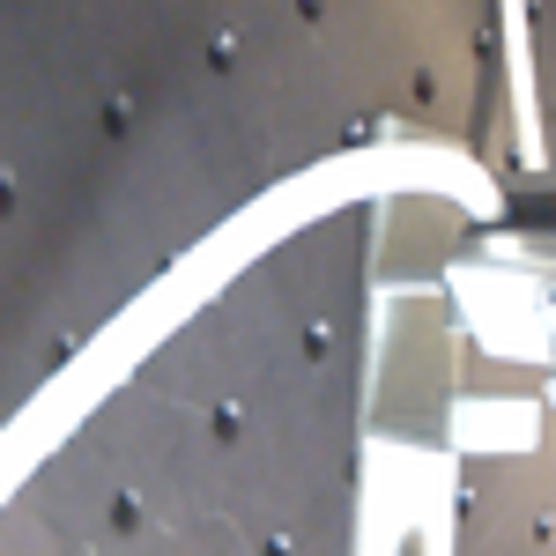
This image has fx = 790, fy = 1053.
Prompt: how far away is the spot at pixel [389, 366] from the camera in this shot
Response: 17 cm

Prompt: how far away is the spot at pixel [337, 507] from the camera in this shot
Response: 17 cm

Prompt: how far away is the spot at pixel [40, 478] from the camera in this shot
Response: 13 cm

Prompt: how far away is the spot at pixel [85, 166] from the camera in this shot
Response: 14 cm

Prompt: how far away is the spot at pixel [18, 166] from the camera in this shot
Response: 13 cm

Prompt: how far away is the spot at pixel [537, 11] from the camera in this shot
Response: 21 cm

